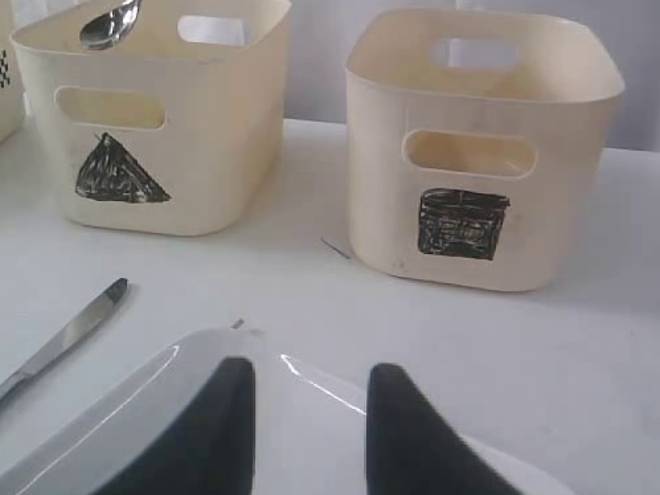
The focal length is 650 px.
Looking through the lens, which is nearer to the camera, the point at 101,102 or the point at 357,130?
the point at 357,130

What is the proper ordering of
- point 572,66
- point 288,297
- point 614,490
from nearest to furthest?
1. point 614,490
2. point 288,297
3. point 572,66

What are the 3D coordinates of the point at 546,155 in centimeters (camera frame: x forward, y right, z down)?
(36.1, 11.9, -5.0)

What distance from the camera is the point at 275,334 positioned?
393mm

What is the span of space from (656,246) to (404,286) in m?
0.194

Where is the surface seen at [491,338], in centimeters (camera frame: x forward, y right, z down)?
(39.3, 9.6, 5.4)

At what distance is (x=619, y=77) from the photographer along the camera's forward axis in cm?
37.4

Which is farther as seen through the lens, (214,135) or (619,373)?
(214,135)

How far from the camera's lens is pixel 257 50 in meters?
0.444

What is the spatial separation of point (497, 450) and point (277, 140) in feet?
1.162

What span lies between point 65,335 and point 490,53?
42.7 cm

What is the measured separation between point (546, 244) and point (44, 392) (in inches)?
11.86

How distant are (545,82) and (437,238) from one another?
0.192 metres

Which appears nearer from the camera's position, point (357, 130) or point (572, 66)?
point (357, 130)

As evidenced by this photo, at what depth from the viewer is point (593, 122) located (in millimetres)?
348

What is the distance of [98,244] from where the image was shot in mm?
479

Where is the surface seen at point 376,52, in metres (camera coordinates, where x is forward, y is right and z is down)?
(0.498, 0.035, -0.150)

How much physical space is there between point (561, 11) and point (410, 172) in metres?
0.330

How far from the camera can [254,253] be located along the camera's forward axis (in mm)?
470

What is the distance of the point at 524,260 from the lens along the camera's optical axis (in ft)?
1.348

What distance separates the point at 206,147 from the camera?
0.436 meters

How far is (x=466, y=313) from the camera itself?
41.4cm

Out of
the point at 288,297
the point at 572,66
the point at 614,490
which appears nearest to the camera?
the point at 614,490
